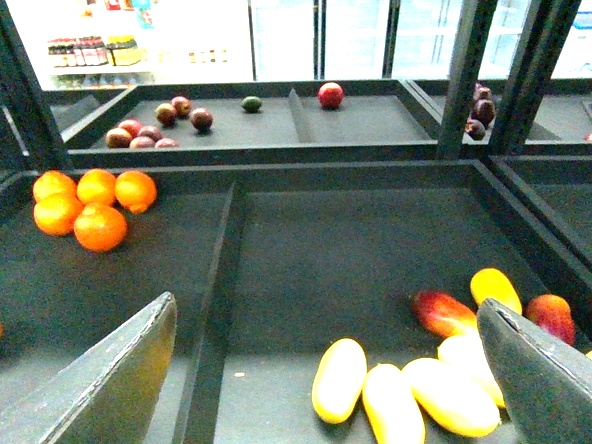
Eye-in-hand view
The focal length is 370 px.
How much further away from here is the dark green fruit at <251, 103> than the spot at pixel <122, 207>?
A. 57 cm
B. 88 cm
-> A.
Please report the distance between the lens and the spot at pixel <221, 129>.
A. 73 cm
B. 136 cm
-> B.
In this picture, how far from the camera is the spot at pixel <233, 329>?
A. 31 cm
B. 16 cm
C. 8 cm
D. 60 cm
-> D.
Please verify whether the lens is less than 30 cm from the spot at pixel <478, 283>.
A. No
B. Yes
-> A.
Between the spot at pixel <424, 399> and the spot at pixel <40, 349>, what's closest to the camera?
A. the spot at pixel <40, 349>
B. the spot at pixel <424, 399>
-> B.
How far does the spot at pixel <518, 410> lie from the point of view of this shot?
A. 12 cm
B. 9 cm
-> B.
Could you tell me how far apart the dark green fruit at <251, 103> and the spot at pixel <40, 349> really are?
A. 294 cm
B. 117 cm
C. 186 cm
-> B.
